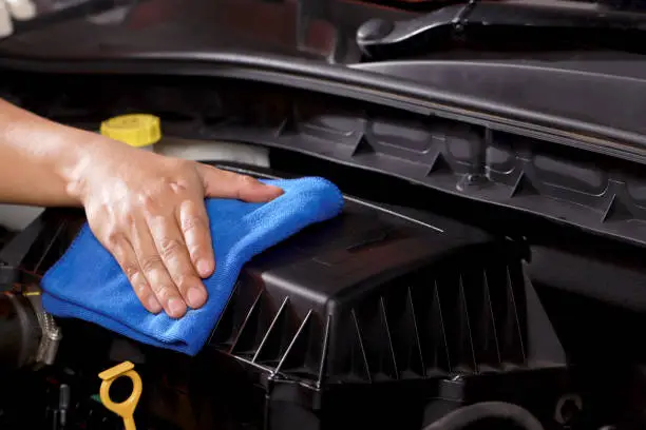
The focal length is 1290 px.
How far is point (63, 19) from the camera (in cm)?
156.2
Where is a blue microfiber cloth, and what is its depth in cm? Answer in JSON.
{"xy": [231, 247], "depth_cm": 119.1}
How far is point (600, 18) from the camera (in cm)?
126.8
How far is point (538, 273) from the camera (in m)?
1.257
